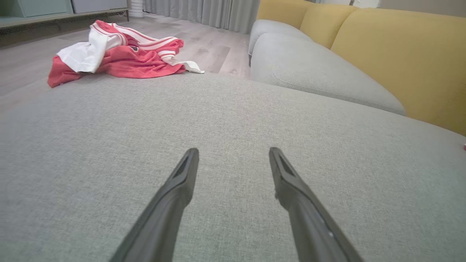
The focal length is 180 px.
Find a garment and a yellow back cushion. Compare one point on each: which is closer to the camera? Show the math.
Garment: pixel (123, 53), depth ≈ 33.1 cm
Yellow back cushion: pixel (403, 46), depth ≈ 77.2 cm
Comparison: 33.1 < 77.2
Closer: garment
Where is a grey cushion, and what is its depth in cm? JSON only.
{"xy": [303, 67], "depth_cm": 69.0}
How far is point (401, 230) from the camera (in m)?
0.18
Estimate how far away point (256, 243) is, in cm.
15.6
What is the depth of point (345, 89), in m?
0.62
